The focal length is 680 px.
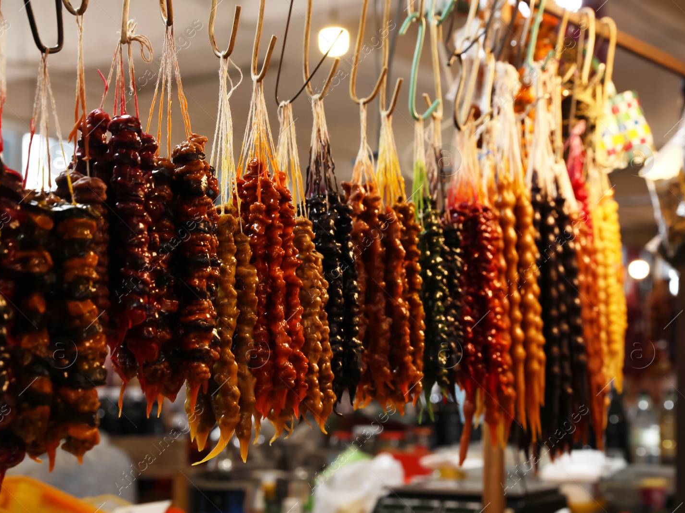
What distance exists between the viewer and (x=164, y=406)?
3575mm

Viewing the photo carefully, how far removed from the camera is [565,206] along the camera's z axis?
1.49 meters

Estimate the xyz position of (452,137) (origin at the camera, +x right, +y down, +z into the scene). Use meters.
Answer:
(0.32, -0.35, 1.97)

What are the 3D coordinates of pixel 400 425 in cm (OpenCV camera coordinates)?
(35, 101, 409)

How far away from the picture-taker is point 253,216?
932 millimetres

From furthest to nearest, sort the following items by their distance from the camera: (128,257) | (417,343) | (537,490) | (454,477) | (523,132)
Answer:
1. (454,477)
2. (537,490)
3. (523,132)
4. (417,343)
5. (128,257)

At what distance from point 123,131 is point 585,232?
3.42 feet

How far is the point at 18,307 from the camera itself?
2.22 feet

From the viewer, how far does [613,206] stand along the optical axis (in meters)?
1.62

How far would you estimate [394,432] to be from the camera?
3638 millimetres

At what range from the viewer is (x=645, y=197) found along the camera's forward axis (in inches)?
136

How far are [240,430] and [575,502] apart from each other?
86.0 inches

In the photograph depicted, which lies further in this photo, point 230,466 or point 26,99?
point 230,466

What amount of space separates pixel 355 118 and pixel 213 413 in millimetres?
784

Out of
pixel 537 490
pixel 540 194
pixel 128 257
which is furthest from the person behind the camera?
pixel 537 490

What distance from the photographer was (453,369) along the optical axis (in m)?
1.21

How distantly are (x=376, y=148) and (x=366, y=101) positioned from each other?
623 mm

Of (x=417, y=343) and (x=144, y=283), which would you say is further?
(x=417, y=343)

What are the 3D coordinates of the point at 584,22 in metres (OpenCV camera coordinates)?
(0.63, -0.61, 1.78)

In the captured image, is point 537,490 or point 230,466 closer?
point 537,490

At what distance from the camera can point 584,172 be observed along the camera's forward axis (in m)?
1.70

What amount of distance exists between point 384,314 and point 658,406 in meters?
3.72

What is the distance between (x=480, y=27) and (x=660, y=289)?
2.15m
